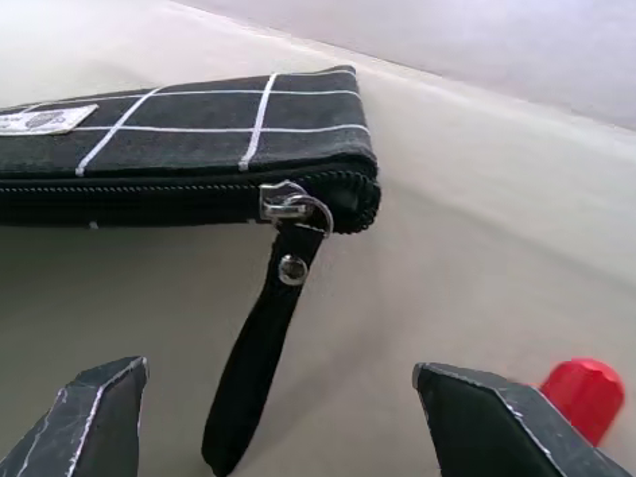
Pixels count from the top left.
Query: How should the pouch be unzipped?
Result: Grip the strap and pull it along the zipper.
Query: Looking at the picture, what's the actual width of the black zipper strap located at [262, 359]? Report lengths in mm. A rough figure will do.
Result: 11 millimetres
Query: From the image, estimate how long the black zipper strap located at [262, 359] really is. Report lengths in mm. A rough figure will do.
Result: 64 millimetres
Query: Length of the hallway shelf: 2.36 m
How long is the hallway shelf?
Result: 2.36 m
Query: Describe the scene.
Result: A dark zippered pouch with white grid lines rests on a pale surface, its black pull strap hanging from the zipper. Two dark, scuffed gripper fingers show at the bottom of the view. A red object with a rounded end is partly hidden behind the right finger.
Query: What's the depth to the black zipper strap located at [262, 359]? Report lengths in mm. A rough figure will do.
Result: 124 millimetres
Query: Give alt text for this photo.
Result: A black pouch with a white grid pattern and a zipper strap lies on a pale surface between two gripper fingers.
